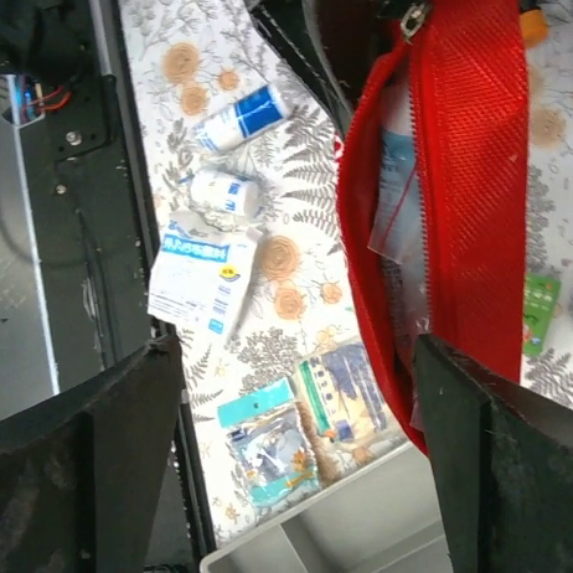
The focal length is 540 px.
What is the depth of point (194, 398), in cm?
50.1
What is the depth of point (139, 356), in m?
0.123
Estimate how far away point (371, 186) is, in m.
0.182
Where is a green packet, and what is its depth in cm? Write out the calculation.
Position in the image: (541, 287)
Edge pixels: (537, 355), (543, 276)
Apparent size = sqrt((543 - 537)^2 + (355 - 276)^2) = 79 px
Actual size: about 5.9 cm
Distance from the camera = focal length * actual size / apparent size = 540 * 5.9 / 79 = 40.3 cm
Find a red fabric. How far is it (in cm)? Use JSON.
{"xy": [464, 52], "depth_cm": 13.1}
